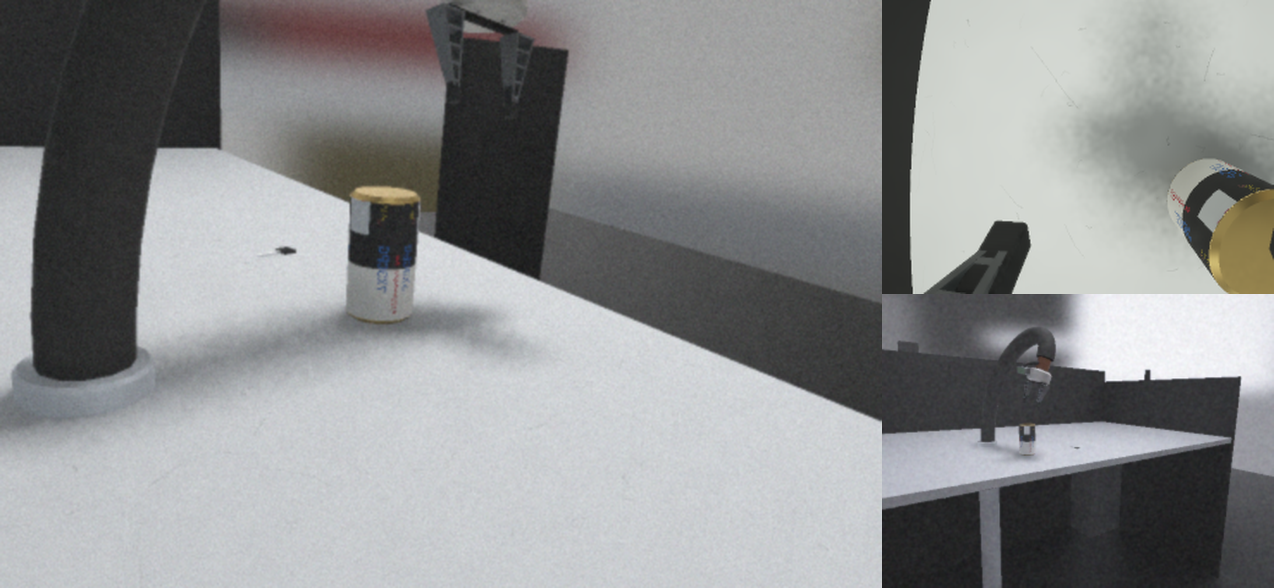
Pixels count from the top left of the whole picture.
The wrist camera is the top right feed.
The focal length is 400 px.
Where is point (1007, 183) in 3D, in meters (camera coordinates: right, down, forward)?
(-0.057, 0.029, 0.312)

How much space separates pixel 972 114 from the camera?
0.31 meters

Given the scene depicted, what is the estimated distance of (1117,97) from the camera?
0.30m

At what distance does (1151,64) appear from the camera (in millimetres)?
298

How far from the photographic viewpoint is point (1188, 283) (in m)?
0.32

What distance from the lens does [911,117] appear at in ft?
4.14

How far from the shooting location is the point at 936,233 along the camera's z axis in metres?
0.32

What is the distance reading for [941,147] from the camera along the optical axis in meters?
0.31

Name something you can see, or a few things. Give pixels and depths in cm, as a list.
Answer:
- can (1234, 224): 18.7 cm

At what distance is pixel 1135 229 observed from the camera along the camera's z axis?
31.4 centimetres
